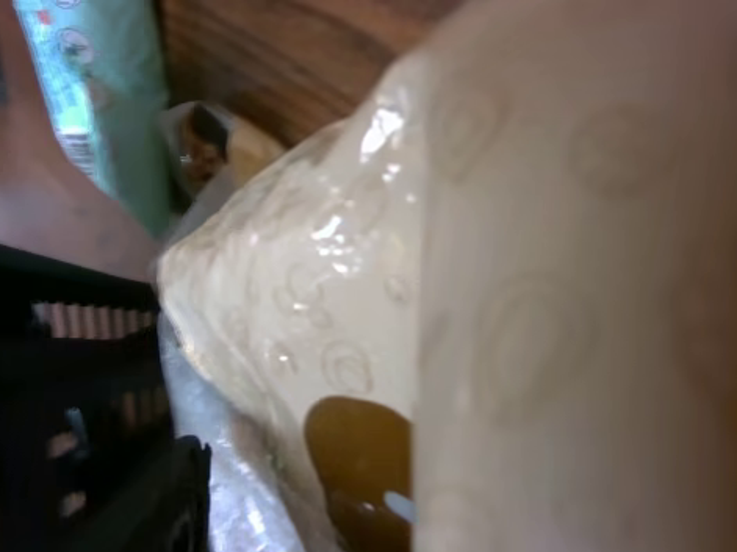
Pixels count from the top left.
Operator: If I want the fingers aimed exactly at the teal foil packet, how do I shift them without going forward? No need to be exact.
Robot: Go 0.08 m to the left and 0.08 m up.
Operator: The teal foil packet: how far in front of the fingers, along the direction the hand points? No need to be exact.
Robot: Close to 0.11 m.
